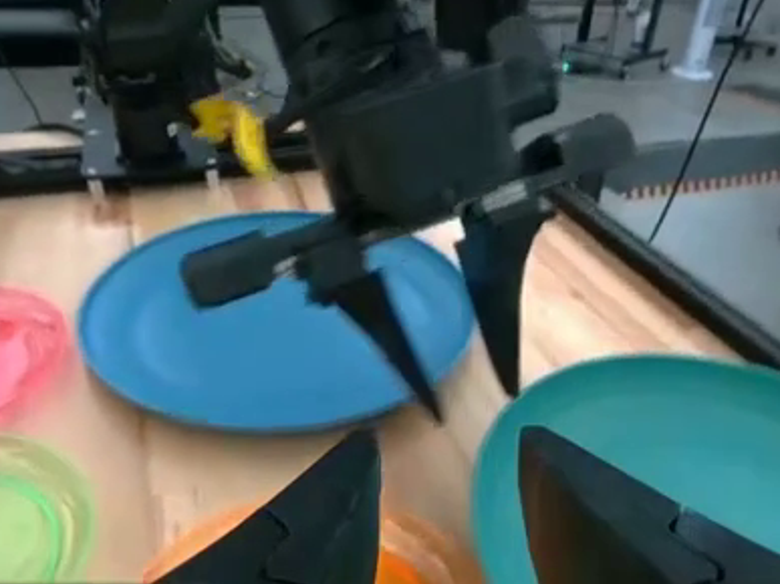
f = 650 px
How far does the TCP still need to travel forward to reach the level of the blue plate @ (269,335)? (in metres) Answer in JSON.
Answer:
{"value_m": 0.305}
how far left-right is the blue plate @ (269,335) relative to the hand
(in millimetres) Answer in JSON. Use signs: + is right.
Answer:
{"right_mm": -95}
